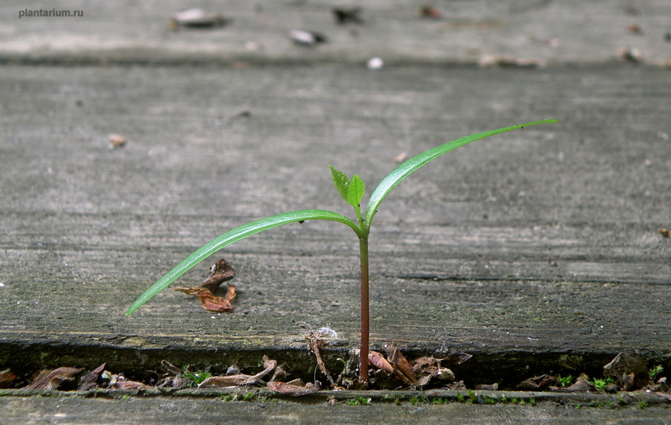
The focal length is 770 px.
camera depth of the plant stem at pixel (364, 310) = 15.4 centimeters
farthest of the dry leaf fragment at pixel (239, 377) and the young leaf at pixel (231, 240) = the dry leaf fragment
max dimension of the plant stem at pixel (364, 310) = 3.1 centimeters
longest extent of the dry leaf fragment at pixel (239, 377) = 1.7 centimeters
